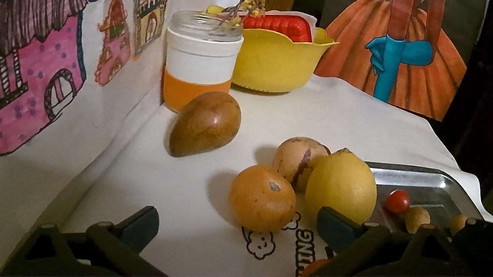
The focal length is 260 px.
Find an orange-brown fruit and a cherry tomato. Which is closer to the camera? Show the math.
Orange-brown fruit: pixel (261, 197), depth ≈ 16.4 cm
Cherry tomato: pixel (398, 202), depth ≈ 20.9 cm
Compare the depths: 16.4 < 20.9
Closer to the camera: orange-brown fruit
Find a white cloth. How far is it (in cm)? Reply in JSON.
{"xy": [201, 240], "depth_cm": 16.7}
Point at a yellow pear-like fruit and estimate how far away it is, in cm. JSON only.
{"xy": [341, 183], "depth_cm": 16.6}
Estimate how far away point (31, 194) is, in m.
0.101
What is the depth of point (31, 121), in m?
0.097
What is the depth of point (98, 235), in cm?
8.2
